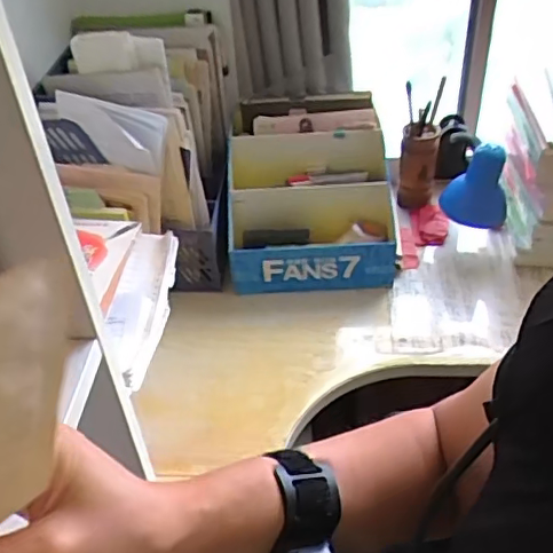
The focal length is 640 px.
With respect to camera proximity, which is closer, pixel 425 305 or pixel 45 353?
pixel 45 353

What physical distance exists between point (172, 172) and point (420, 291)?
1.487 ft

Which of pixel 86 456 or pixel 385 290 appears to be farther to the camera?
pixel 385 290

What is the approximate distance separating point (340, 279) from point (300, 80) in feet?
1.282

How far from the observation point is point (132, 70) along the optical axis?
96.5cm

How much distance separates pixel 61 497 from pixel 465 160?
113.5 cm

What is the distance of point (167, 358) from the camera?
3.149 ft

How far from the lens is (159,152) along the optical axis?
888mm

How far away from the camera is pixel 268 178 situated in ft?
3.654

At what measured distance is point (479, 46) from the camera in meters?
1.458

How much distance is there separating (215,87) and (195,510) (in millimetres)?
958

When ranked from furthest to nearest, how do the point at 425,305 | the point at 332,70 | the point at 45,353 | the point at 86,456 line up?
1. the point at 332,70
2. the point at 425,305
3. the point at 86,456
4. the point at 45,353

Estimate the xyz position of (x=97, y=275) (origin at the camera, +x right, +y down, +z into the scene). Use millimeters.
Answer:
(-205, -1, 737)

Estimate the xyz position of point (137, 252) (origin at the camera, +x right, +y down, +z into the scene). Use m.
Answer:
(-0.172, -0.030, 0.798)

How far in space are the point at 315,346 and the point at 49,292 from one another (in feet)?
2.547

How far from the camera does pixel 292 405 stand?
0.893 meters

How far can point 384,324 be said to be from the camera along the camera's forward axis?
1051 millimetres

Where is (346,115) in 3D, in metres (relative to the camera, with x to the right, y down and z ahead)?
(0.122, -0.281, 1.120)

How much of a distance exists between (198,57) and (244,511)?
89.9 centimetres

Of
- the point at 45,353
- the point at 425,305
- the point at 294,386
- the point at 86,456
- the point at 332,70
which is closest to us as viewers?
the point at 45,353

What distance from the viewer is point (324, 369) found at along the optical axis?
0.934 metres

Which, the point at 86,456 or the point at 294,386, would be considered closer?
the point at 86,456

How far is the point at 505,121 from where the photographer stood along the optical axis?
145.5 centimetres
